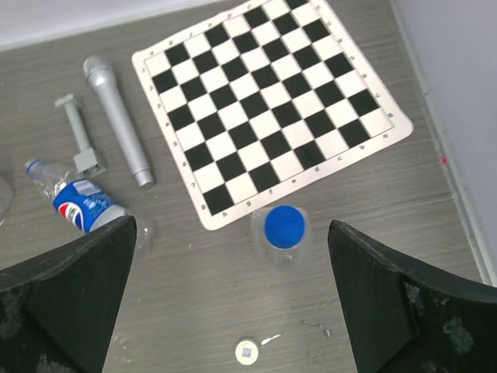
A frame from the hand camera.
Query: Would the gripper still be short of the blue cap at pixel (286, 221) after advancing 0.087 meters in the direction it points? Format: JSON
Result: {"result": false}
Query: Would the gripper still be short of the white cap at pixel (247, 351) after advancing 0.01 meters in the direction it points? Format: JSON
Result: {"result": true}
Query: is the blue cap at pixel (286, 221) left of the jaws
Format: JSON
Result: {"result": false}
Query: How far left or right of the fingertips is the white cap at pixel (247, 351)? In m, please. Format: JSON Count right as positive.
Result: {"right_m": 0.017}
